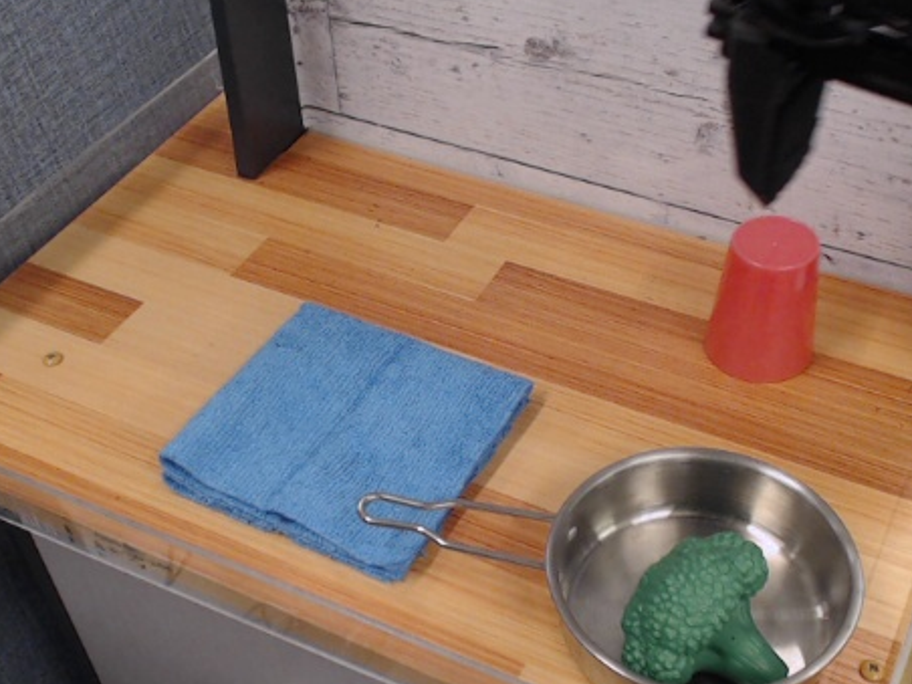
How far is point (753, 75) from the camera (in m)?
0.29
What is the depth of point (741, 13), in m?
0.29
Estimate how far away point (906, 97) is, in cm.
28.3
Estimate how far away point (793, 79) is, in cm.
29.9
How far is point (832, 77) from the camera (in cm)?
29.2
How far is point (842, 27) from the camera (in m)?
0.29
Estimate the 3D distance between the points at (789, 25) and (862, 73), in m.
0.02
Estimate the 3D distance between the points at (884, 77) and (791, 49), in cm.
2.2
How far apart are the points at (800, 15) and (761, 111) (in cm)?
2.4
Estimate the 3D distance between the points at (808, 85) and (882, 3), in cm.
5.0
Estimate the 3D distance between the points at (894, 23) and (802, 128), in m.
0.06
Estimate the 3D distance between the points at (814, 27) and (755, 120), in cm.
2.6
